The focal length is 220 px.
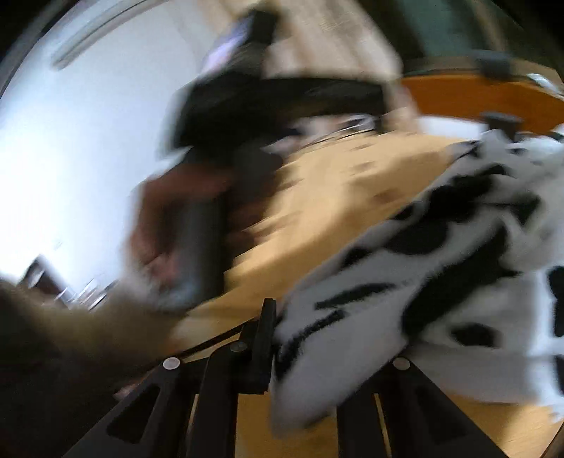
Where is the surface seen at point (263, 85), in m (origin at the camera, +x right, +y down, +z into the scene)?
(-0.011, -0.079, 0.085)

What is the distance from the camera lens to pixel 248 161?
0.411ft

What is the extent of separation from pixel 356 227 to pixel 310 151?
0.47 m

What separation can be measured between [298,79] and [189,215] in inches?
3.88

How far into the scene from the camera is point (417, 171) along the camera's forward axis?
0.31 m

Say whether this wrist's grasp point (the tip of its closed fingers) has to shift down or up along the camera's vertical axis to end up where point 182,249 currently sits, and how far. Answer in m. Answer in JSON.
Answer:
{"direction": "up", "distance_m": 0.034}

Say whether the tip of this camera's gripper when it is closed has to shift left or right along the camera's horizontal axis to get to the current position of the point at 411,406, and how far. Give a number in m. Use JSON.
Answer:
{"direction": "right", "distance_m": 0.042}

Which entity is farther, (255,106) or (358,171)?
(358,171)

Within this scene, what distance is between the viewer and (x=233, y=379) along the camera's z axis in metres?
0.07

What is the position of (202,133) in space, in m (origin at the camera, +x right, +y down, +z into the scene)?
(-0.042, -0.057, 0.093)

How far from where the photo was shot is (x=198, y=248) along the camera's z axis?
0.400ft

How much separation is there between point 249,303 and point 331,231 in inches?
5.45

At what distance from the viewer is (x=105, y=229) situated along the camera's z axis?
1.02 m

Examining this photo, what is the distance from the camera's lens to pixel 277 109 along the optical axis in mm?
94

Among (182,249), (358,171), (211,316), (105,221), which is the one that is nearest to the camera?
(182,249)

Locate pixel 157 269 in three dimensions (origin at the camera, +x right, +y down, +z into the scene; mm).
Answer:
(-92, 17, 136)

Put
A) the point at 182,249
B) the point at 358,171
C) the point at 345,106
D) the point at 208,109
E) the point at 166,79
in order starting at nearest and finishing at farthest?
1. the point at 208,109
2. the point at 345,106
3. the point at 182,249
4. the point at 358,171
5. the point at 166,79

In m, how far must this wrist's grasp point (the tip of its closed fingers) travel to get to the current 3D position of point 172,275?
0.08

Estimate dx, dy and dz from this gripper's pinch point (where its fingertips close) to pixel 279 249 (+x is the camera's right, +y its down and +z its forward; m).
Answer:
(-0.009, -0.032, 0.169)

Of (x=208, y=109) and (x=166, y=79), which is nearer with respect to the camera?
(x=208, y=109)

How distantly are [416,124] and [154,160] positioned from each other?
1236 mm

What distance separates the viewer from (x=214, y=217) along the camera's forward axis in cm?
12.2

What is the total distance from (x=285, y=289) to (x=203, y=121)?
18.7 centimetres

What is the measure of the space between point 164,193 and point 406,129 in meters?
0.63

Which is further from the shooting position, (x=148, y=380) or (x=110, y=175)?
(x=110, y=175)

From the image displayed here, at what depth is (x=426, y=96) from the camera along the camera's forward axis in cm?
36.8

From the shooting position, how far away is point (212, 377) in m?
0.07
